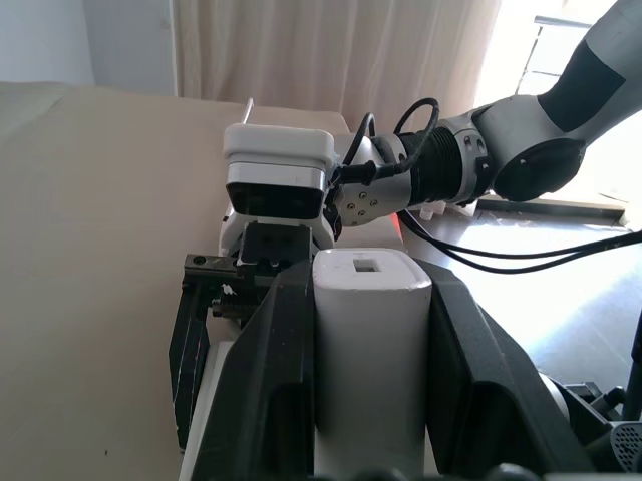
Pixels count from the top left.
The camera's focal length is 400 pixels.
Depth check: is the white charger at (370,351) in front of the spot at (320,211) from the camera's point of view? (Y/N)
Y

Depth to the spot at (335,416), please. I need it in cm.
7.5 cm

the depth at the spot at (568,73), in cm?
26.7 cm

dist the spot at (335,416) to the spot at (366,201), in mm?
215 mm

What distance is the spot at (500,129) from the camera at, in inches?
11.4 in

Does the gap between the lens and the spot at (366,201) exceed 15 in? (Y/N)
N

